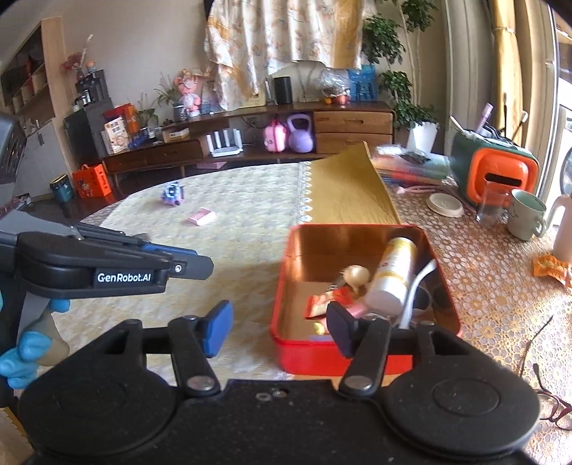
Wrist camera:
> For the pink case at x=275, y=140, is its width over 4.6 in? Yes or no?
Yes
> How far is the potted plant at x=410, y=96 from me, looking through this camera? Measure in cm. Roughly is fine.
About 141 cm
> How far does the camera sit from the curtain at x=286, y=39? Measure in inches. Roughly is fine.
About 55 in
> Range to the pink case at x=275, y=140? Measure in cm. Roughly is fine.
About 170 cm
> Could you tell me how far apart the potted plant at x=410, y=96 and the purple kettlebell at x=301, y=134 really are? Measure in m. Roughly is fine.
About 0.80 m
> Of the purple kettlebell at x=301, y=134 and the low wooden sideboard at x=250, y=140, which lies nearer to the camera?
The purple kettlebell
